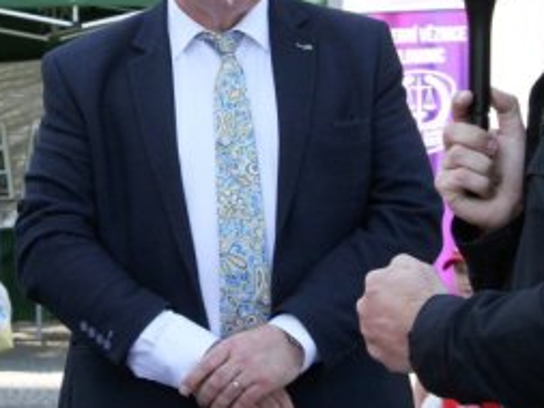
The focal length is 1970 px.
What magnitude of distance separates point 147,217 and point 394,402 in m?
0.59

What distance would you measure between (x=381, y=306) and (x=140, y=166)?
1.23 meters

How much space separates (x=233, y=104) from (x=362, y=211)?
32 cm

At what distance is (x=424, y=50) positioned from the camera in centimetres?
1081

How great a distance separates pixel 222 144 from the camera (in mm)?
3664

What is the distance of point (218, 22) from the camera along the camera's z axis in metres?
3.74

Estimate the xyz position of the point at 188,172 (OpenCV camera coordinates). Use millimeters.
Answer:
(-155, -57, 3643)

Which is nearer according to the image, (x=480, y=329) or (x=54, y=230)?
(x=480, y=329)

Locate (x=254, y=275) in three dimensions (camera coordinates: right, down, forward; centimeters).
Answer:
(-3, 13, 365)

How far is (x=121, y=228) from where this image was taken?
3.65 meters

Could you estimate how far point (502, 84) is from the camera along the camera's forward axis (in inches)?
436

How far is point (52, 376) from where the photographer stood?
13.2m

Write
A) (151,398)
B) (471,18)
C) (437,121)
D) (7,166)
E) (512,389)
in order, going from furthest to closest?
(7,166) > (437,121) > (151,398) > (471,18) > (512,389)

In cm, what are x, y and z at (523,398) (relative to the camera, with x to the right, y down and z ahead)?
(29, 22, 230)

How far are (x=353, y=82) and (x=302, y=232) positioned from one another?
1.02ft

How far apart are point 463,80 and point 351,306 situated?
7.20 m

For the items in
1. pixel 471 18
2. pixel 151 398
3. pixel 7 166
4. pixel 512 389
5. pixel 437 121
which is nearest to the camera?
pixel 512 389

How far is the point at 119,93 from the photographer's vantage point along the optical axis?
3.67m

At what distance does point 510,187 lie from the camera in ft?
8.73

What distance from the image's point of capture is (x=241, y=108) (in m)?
3.69

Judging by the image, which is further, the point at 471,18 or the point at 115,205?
the point at 115,205

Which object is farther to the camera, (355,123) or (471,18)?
(355,123)

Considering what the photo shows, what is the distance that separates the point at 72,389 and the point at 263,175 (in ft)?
1.78
